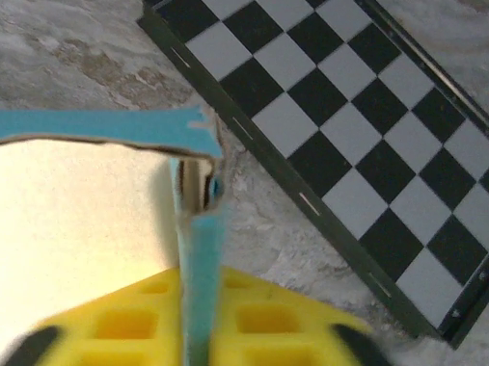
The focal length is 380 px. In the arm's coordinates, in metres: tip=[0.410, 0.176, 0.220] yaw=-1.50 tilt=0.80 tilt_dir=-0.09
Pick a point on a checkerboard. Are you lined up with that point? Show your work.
Checkerboard: pixel (336, 93)
Spot straight below the gripper: (153, 282)
Error right in the picture ≈ 0.146 m
Error up in the picture ≈ 0.144 m
Picture right, in the arm's axes = (cos(yaw), sin(yaw)) = (cos(-1.50), sin(-1.50)) = (0.071, -0.997)
Picture up, in the arm's axes = (-sin(yaw), cos(yaw)) = (0.997, 0.071)
Move = error right × picture right + error up × picture up = 0.146 × (0.071, -0.997) + 0.144 × (0.997, 0.071) = (0.154, -0.135) m
Target = tip + move = (0.410, 0.176) + (0.154, -0.135) = (0.564, 0.041) m
Length of the move = √(0.154² + (-0.135)²) = 0.205 m
Lined up (within 0.02 m)? 0.205 ≥ 0.02, so no
